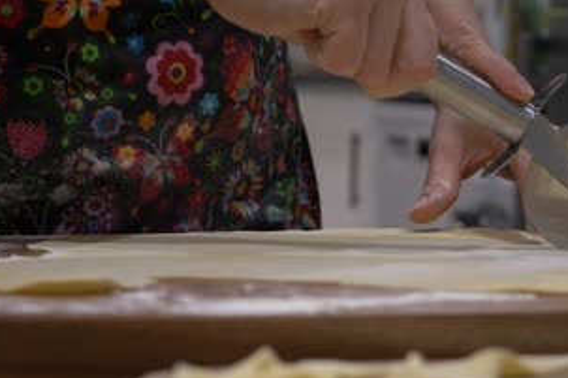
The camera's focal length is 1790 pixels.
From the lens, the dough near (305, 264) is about 34 in away.
